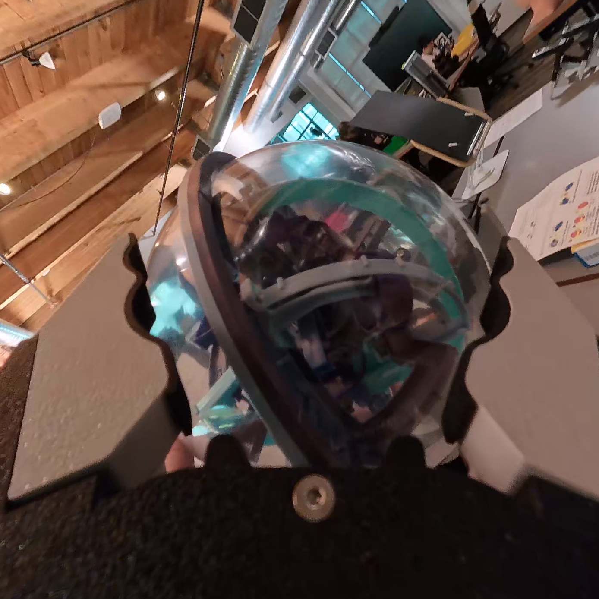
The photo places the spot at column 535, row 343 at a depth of 8 centimeters.
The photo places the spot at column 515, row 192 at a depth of 102 centimeters.
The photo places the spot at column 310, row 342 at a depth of 11 centimeters.
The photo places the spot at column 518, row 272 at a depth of 10 centimeters.
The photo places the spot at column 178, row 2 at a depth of 348 centimeters.
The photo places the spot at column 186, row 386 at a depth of 12 centimeters.
